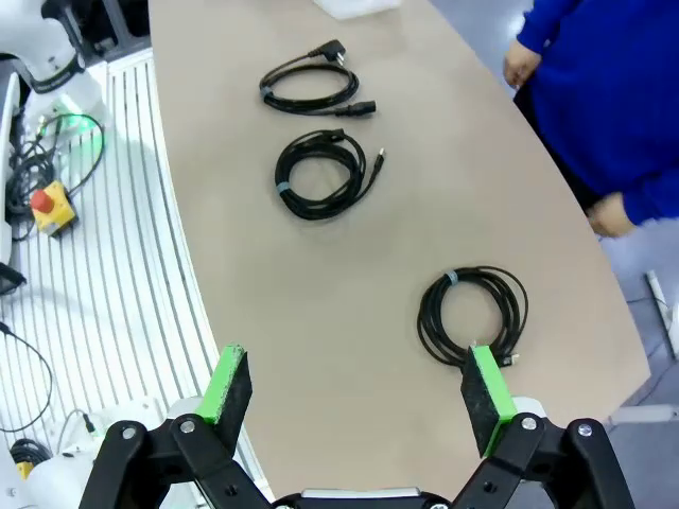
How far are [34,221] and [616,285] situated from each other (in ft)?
3.635

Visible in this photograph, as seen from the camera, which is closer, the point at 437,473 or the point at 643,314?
the point at 437,473

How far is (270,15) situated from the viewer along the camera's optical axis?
645mm

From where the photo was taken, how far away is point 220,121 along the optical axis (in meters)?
0.549

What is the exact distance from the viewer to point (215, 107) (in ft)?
1.827

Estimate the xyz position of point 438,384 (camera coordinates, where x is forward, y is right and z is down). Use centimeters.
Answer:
(44.9, 12.1, 14.8)

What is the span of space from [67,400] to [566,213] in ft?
2.967

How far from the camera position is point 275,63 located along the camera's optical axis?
1.964ft

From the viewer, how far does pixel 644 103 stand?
0.442 meters

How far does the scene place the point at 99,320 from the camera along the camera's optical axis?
0.574 m

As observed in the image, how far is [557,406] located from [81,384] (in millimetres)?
754

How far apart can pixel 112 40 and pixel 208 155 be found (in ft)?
5.780

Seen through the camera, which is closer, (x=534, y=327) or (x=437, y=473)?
(x=437, y=473)

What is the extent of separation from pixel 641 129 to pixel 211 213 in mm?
699

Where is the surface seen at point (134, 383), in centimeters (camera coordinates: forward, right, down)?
(54.6, -33.9, 19.5)

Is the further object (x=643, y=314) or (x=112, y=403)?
(x=643, y=314)

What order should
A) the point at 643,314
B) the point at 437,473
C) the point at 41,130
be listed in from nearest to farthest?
1. the point at 437,473
2. the point at 41,130
3. the point at 643,314

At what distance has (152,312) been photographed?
58.9 centimetres

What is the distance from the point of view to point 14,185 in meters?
0.612

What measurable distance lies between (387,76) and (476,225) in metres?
0.302

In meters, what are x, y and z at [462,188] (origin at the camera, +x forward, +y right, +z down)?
(0.541, 0.179, -0.112)

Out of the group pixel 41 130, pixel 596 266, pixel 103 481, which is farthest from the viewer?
pixel 41 130

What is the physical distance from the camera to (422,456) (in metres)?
0.418
